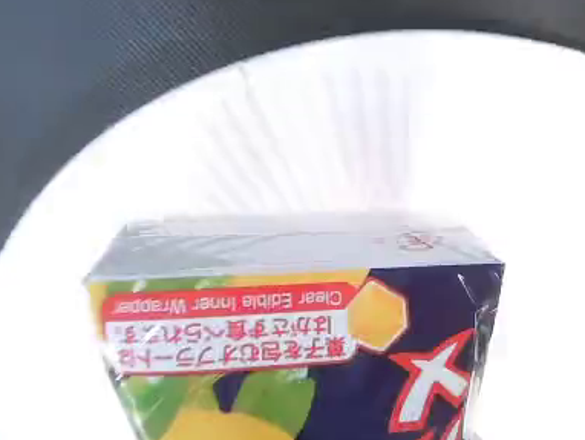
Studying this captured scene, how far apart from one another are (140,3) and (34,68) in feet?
0.085

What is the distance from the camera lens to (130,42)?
5.90 inches

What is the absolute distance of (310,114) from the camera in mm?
150

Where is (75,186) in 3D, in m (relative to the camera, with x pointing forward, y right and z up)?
(0.162, -0.044, 0.006)

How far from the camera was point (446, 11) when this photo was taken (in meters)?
0.140

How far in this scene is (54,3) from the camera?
14.6 centimetres

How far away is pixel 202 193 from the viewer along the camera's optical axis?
6.31 inches

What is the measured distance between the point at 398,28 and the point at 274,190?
0.039 metres

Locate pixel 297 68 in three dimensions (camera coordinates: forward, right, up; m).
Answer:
(0.146, 0.001, 0.026)

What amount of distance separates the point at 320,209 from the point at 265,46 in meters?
0.033

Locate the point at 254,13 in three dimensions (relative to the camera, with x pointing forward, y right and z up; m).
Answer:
(0.144, -0.007, 0.036)

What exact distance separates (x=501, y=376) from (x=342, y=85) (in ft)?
0.258

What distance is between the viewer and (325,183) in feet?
0.518

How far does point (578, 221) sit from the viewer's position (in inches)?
6.25

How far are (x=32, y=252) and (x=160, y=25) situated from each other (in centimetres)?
5.8

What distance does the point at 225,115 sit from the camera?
15.2 cm

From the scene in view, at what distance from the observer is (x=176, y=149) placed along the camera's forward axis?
0.156m
